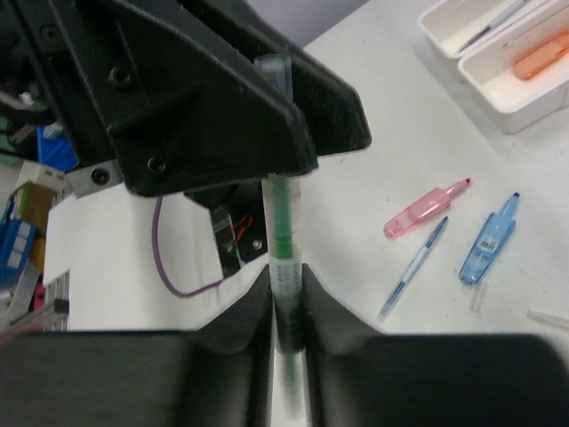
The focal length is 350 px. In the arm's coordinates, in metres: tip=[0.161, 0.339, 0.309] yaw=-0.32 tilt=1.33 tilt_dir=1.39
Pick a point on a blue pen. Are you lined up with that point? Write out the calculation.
Blue pen: pixel (413, 267)
Spot straight below the gripper: (418, 330)
Error right in the picture ~ 0.005 m
Error up in the picture ~ 0.069 m
Picture right, in the arm's axes = (cos(yaw), sin(yaw)) = (cos(-0.32), sin(-0.32)) = (0.949, -0.315)
Picture up, in the arm's axes = (-sin(yaw), cos(yaw)) = (0.315, 0.949)
Move = error right * picture right + error up * picture up = 0.005 * (0.949, -0.315) + 0.069 * (0.315, 0.949) = (0.026, 0.064) m
New position = tip + move = (0.161, 0.339) + (0.026, 0.064) = (0.187, 0.403) m
Distance to move = sqrt(0.026**2 + 0.064**2) = 0.069 m
Lined up (within 0.02 m)? 0.069 >= 0.02, so no
